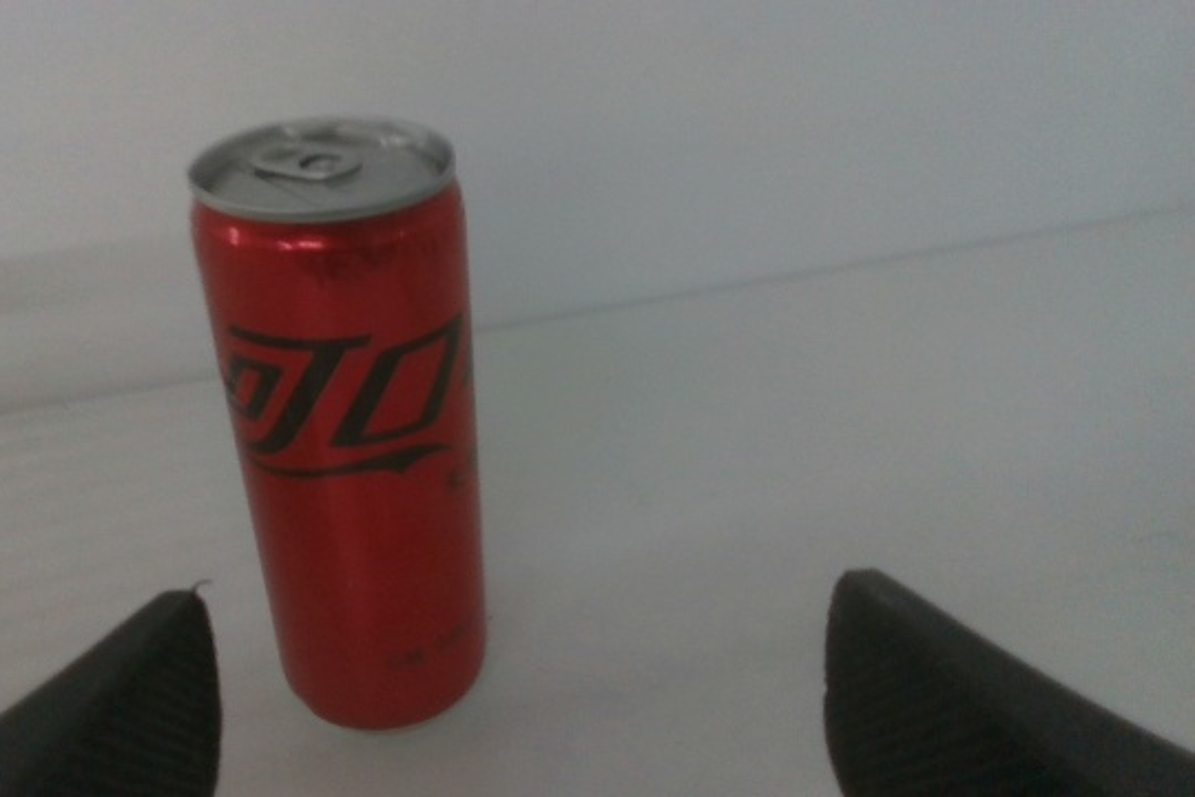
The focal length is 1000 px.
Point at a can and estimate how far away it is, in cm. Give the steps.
Pixel: (341, 421)
Edges: (235, 437), (474, 407)
Span in pixels = √((474 - 235)² + (437 - 407)²) = 241 px
Physical span ≈ 5.2 cm
Depth = focal length × physical span / span in pixels = 1000 × 5.2 / 241 = 21.6 cm
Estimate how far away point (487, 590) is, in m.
0.310
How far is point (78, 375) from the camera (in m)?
0.421
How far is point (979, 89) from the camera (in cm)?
46.3
